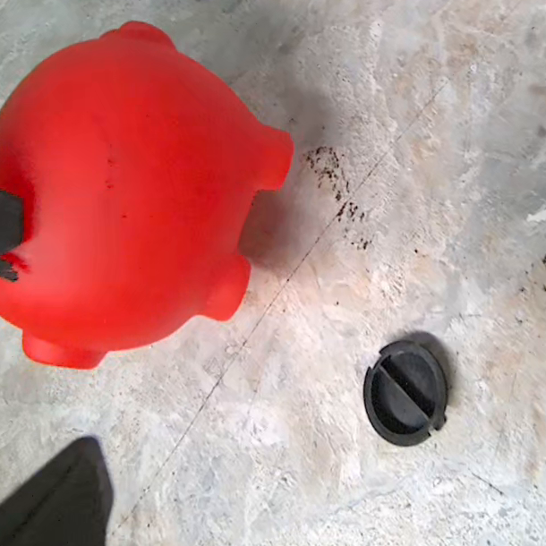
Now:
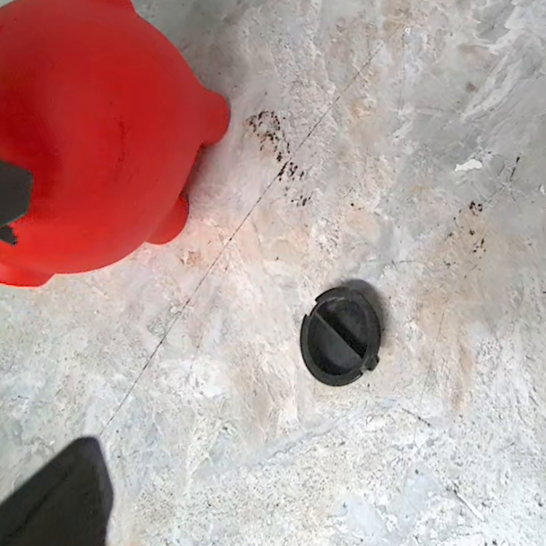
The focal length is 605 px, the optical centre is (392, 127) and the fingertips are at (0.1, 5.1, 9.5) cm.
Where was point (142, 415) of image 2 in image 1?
[199, 459]
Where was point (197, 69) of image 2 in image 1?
[250, 100]
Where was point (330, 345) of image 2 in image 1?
[394, 399]
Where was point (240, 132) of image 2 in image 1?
[297, 167]
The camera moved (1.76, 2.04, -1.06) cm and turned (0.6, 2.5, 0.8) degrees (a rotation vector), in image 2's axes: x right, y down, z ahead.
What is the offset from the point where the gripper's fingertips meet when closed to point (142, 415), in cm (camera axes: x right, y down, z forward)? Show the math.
Match in image 1: (199, 459)
Lens distortion: small
With the camera's turn undone = (199, 459) rotated by (-0.6, -2.5, -0.8) degrees = (173, 475)
Shift in y = 475 − 415 = 60 px
Pixels from centre = 475 − 127 = 348 px
Depth = (focal length × move down − pixels from centre × move ahead) / shift = (605 × 2.04 − 348 × (-1.06)) / 60 = (1234.2 − (-368.88)) / 60 = 1603.08 / 60 = 26.7 cm
Right of the camera ≈ -11.1 cm
Down from the camera ≈ 11.9 cm
From the fingertips = (right, down, depth) − fingertips = (-11.1, 11.9, 26.7) − (0.1, 5.1, 9.5) = (-11.2, 6.8, 17.2) cm
Would the fingertips close on that exact spot? no
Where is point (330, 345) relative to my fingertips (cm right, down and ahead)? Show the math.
Match in image 1: (394, 399)
Lens distortion: small
With the camera's turn undone = (394, 399) rotated by (-0.6, -2.5, -0.8) degrees = (371, 407)
Shift in y = 407 − 345 = 62 px
Pixels from centre = 407 − 127 = 280 px
Depth = (focal length × move down − pixels from centre × move ahead) / shift = (605 × 2.04 − 280 × (-1.06)) / 62 = (1234.2 − (-296.8)) / 62 = 1531 / 62 = 24.7 cm
Right of the camera ≈ -2.6 cm
Down from the camera ≈ 8.3 cm
From the fingertips = (right, down, depth) − fingertips = (-2.6, 8.3, 24.7) − (0.1, 5.1, 9.5) = (-2.7, 3.2, 15.2) cm
Would the fingertips close on that exact spot? no
